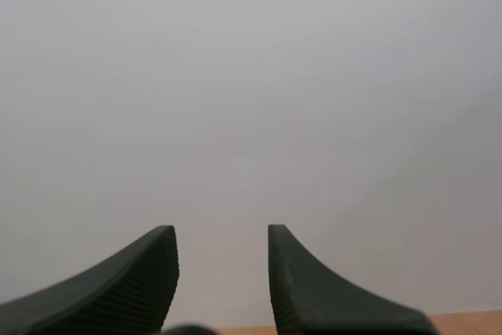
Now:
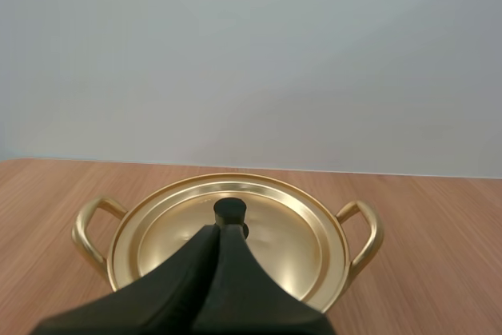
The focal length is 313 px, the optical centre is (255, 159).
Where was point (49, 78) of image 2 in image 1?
[93, 247]
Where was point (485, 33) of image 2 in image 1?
[475, 161]
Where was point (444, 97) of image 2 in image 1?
[459, 220]
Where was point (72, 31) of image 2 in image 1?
[115, 206]
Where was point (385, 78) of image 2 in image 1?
[396, 211]
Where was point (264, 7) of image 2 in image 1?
[275, 168]
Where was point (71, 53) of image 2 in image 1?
[113, 224]
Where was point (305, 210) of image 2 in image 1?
out of view
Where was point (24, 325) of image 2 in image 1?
out of view
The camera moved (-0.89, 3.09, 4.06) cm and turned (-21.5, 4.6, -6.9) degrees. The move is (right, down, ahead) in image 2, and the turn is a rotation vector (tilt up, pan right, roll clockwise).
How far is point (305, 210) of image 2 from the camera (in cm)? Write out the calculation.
Match in image 1: out of view, so can't triangulate
Estimated depth ≈ 25.8 cm
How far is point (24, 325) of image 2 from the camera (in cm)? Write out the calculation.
Match in image 1: out of view, so can't triangulate
Estimated depth ≈ 23.2 cm
